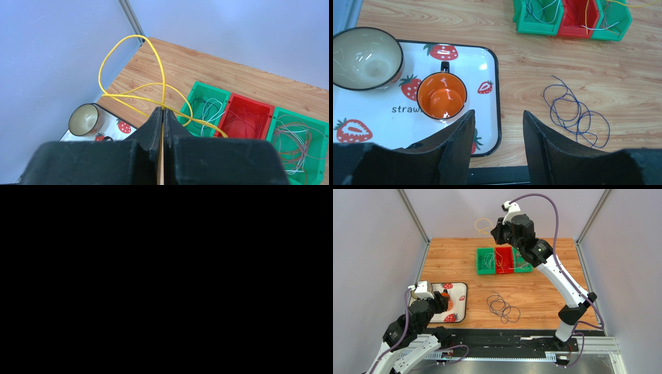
Estimate the camera's range to the strawberry-print tray located at (487,109). Report lengths in centimeters. Return JSON. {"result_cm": 40}
Estimate the camera's range to the orange mug located at (442,96). Report lengths in centimeters. Return JSON. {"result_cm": 37}
Estimate the camera's range to the bowl located at (366,58). Report lengths in centimeters. Return JSON. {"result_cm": 34}
Relative to the gripper, is the orange mug located at (442,96) on the left? Return JSON. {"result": true}
